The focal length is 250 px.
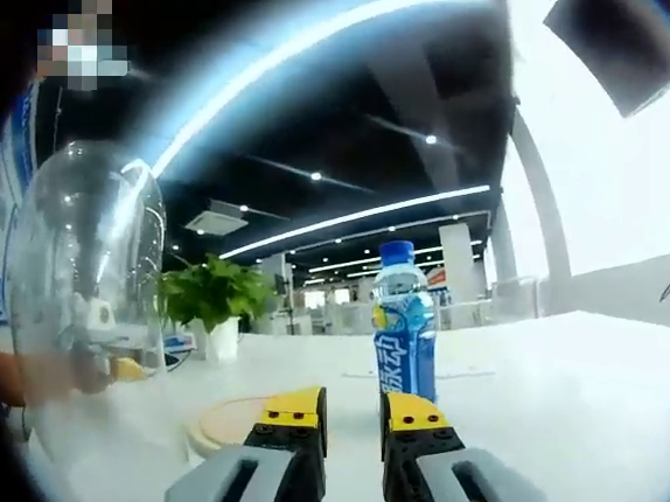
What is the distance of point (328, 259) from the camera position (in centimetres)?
544.8

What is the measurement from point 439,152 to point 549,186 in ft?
5.649

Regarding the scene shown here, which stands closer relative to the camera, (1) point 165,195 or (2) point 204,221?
(1) point 165,195

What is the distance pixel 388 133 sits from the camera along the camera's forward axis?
110.12 inches

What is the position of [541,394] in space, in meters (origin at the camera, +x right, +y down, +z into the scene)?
(0.255, 0.175, 0.187)

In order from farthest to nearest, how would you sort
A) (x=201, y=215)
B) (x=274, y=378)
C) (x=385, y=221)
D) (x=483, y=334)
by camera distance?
(x=385, y=221)
(x=201, y=215)
(x=483, y=334)
(x=274, y=378)

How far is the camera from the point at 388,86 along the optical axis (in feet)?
7.012

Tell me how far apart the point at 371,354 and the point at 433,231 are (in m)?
5.059

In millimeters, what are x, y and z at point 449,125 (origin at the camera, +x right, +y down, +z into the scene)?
(1401, -1619, 2588)

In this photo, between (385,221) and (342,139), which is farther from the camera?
(385,221)

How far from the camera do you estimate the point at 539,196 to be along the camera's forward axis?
6.232ft

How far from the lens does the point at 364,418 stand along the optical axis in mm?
253

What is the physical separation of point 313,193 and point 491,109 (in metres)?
2.909

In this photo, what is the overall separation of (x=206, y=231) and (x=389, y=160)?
11.542 ft

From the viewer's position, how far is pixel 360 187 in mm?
3804

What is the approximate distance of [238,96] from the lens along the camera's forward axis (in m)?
2.058

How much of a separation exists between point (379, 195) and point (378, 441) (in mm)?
4075

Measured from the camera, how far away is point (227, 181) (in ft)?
10.963

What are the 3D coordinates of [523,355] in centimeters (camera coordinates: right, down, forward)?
(38.2, 20.8, 36.2)

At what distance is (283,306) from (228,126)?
3.137 metres

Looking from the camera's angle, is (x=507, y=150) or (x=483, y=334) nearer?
(x=483, y=334)

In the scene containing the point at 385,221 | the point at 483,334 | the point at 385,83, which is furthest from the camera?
the point at 385,221

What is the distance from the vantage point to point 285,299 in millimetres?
4430
